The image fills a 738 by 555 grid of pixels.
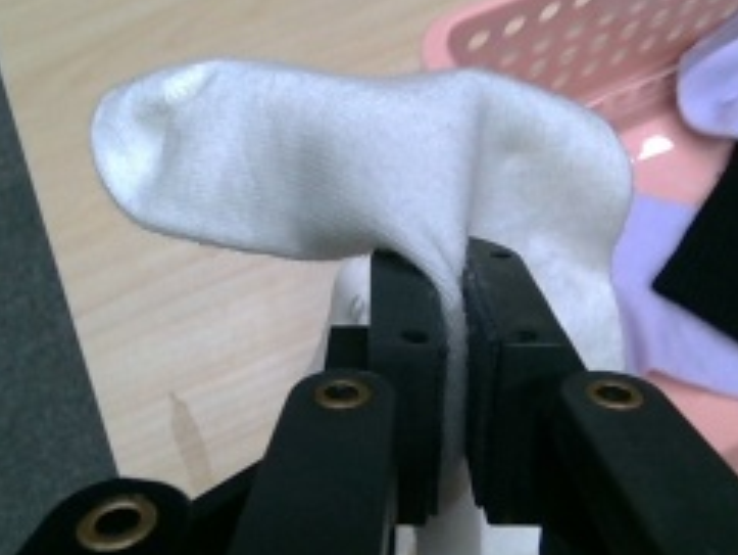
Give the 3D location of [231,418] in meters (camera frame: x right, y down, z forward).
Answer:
(-0.057, 0.058, 0.275)

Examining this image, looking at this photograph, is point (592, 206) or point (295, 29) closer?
point (592, 206)

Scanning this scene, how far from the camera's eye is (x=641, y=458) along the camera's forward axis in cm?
6.3

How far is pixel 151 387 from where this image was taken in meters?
0.282

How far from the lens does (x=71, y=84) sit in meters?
0.339

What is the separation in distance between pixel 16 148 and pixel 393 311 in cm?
116.8

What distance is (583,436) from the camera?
0.224ft

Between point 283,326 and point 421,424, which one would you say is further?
point 283,326

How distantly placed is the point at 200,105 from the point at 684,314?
0.741ft

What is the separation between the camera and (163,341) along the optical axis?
0.288m

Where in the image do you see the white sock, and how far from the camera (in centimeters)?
(359, 170), 10.6 centimeters

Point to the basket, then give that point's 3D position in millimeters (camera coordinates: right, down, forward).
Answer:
(601, 32), at (97, -102, 274)

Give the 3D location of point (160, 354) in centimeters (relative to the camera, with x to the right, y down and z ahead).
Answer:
(-8.9, 3.3, 28.7)

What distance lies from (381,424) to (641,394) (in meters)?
0.030

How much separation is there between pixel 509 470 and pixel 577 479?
0.052ft

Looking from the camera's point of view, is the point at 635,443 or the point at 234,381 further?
the point at 234,381

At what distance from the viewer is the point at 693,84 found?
29.4 centimetres

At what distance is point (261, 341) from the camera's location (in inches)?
11.24

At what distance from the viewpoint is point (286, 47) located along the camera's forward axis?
338 millimetres
